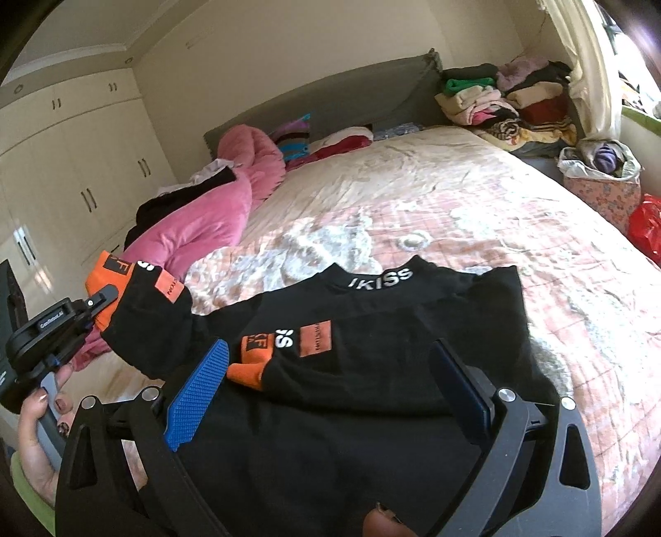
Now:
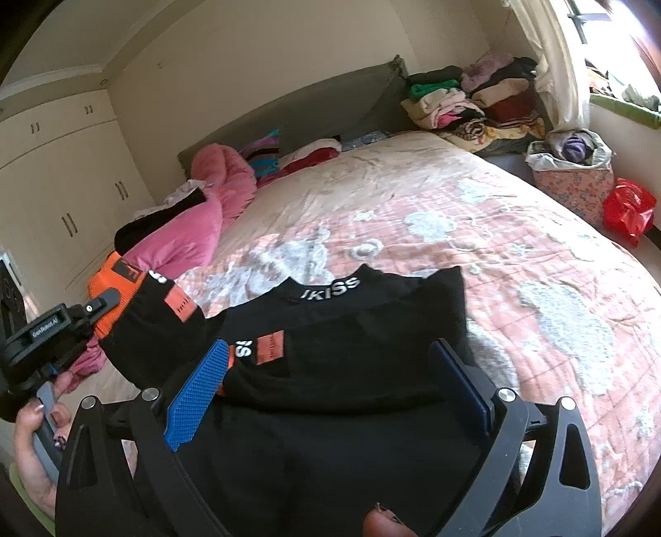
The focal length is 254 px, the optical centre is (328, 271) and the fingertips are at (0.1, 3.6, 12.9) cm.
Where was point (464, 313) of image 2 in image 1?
[524, 314]
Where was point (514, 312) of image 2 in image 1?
[565, 317]
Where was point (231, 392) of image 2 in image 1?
[270, 386]
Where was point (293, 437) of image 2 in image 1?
[345, 439]
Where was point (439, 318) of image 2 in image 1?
[498, 317]
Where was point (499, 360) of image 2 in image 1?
[556, 364]
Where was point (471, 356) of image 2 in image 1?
[532, 358]
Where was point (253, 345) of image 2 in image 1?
[294, 336]
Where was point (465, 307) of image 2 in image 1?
[524, 308]
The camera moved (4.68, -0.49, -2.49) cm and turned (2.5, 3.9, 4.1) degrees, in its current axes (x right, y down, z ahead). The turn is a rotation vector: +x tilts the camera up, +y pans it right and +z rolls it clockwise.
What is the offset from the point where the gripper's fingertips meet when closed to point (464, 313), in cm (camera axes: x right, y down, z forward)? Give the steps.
In image 1: (524, 314)
Lens distortion: too large to triangulate
Estimated depth ≈ 23.5 cm
Right of the camera ≈ 14.1 cm
Down from the camera ≈ 4.4 cm
Offset = (right, down, depth) − fingertips = (14.1, 4.4, 23.5) − (0.1, 3.6, 12.9) = (14.0, 0.8, 10.6) cm
Between the fingers? no
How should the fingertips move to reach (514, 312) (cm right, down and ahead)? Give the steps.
In image 1: (565, 317)
Lens distortion: too large to triangulate
Estimated depth ≈ 22.7 cm
Right of the camera ≈ 20.9 cm
Down from the camera ≈ 4.6 cm
Offset = (right, down, depth) − fingertips = (20.9, 4.6, 22.7) − (0.1, 3.6, 12.9) = (20.8, 1.0, 9.8) cm
Between the fingers? no
